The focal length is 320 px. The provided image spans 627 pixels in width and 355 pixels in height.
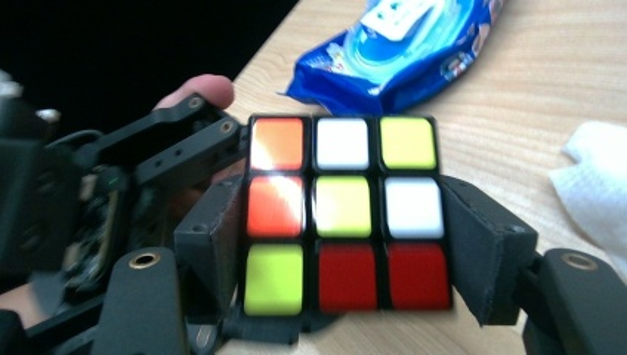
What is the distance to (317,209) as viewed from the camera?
0.101 meters

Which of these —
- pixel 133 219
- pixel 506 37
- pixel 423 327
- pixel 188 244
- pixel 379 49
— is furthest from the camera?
pixel 379 49

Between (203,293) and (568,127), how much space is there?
0.628 feet

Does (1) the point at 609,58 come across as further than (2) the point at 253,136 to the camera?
Yes

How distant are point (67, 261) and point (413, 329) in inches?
6.17

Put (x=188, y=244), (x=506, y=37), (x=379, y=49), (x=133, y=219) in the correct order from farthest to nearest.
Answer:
(x=379, y=49), (x=506, y=37), (x=133, y=219), (x=188, y=244)

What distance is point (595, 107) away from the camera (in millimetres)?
164

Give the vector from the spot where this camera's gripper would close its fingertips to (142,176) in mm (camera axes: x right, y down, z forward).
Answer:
(-79, -7, 19)

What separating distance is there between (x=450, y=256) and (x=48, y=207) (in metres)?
0.135

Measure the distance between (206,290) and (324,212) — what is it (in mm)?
43

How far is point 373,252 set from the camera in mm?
95

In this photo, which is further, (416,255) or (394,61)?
(394,61)

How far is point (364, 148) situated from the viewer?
0.351 ft

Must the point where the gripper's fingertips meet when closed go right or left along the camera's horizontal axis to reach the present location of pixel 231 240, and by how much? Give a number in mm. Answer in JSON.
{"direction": "left", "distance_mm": 28}

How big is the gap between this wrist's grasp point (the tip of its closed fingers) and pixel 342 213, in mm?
14

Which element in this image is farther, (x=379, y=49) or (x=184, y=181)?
(x=379, y=49)

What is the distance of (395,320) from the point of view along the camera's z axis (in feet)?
0.553

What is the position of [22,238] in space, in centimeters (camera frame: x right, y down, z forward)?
(-9.6, 2.1, 10.6)

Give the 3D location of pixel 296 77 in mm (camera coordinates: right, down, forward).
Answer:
(-14, -84, 270)

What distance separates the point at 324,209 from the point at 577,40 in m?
0.197

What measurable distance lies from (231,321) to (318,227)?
0.042 m

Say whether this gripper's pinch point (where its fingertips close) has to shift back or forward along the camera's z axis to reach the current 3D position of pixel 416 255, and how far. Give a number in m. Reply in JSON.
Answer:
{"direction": "back", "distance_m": 0.032}

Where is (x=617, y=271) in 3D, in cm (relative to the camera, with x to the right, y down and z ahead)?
(12.3, 3.8, 12.9)

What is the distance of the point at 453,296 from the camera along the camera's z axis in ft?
0.255

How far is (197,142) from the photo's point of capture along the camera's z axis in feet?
0.425

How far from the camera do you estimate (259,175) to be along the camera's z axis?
0.105 metres

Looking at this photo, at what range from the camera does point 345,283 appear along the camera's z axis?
9.3cm
